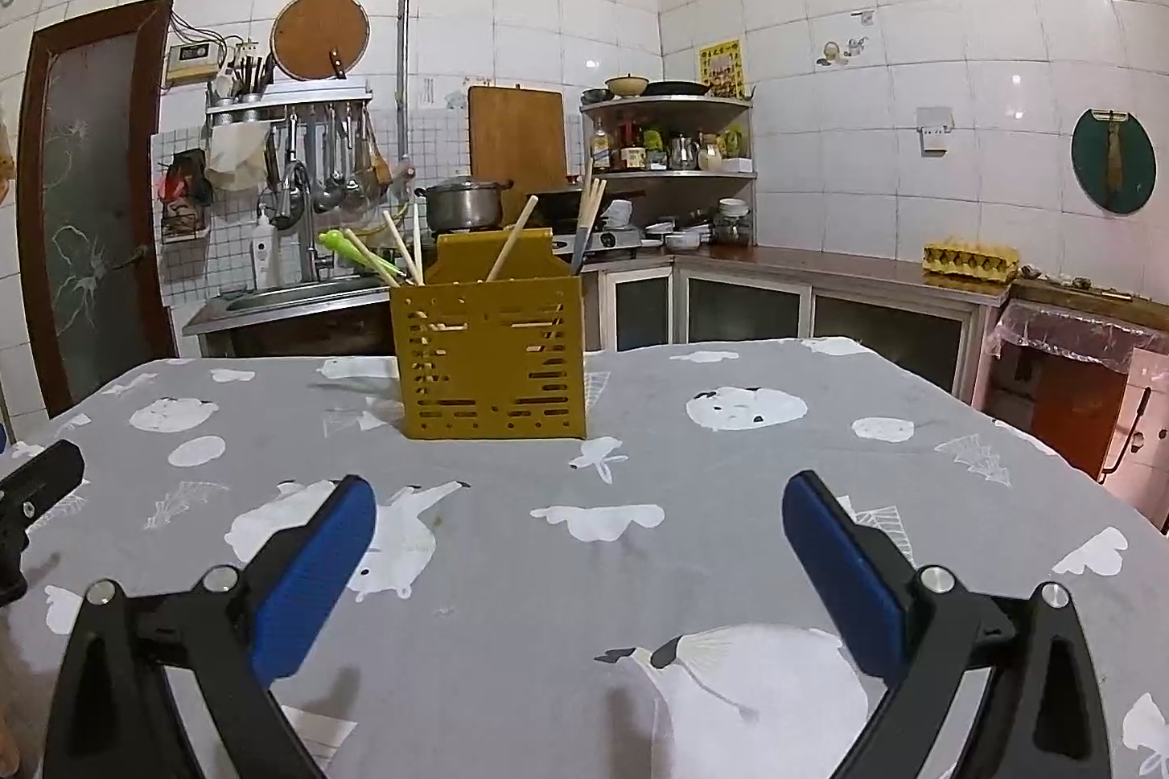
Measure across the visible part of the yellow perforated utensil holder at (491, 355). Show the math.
True size ≈ 15.0 cm
Edges: (395, 338), (582, 332)
Size in pixels = √((582 - 395)² + (338 - 332)²) = 187 px
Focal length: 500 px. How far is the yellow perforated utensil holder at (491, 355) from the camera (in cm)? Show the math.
Depth = focal length · true size / size in pixels = 500 · 15.0 / 187 = 40.1 cm
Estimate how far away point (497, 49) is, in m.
1.793
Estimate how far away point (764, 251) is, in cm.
178.7
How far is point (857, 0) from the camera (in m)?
1.372
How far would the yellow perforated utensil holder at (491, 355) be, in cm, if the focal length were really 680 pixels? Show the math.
Depth = focal length · true size / size in pixels = 680 · 15.0 / 187 = 54.5 cm
